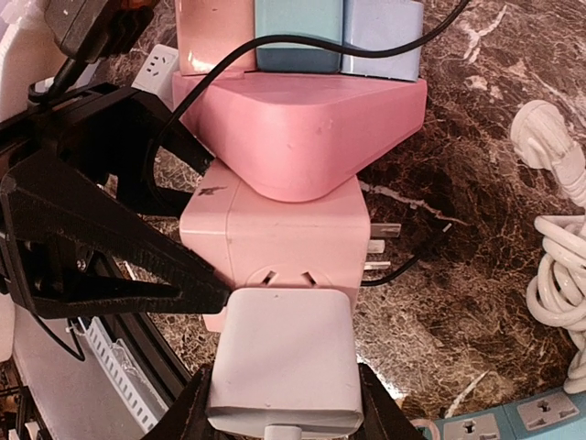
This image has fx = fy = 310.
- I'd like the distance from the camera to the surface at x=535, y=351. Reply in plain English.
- Close to 5.6 inches.
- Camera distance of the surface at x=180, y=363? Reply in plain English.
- Roughly 10.3 inches.
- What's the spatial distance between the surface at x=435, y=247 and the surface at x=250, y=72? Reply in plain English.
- That's roughly 5.8 inches.
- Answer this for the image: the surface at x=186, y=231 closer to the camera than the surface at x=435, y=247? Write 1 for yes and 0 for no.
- 1
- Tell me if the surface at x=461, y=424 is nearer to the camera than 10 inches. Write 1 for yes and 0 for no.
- 1
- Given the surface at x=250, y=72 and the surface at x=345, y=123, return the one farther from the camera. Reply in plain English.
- I think the surface at x=250, y=72.
